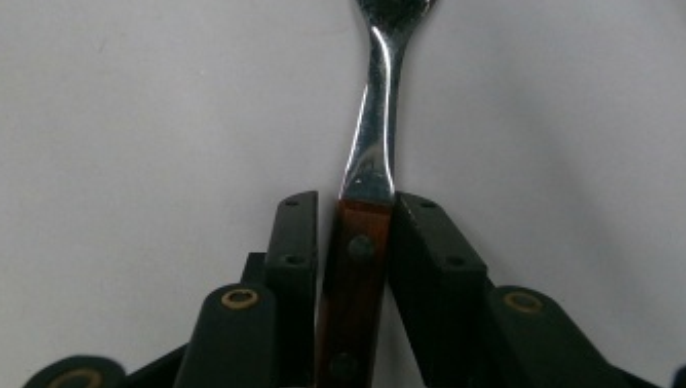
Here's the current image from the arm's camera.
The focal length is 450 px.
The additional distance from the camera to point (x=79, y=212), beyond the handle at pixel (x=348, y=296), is 0.021 m.
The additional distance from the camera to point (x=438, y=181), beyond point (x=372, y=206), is 0.024 m.
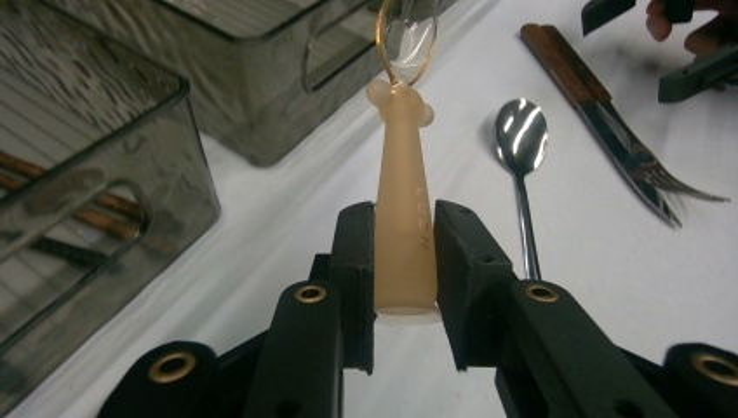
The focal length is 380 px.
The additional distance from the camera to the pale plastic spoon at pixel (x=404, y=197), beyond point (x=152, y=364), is 0.048 m.
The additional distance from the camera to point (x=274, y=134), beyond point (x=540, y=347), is 0.139 m.
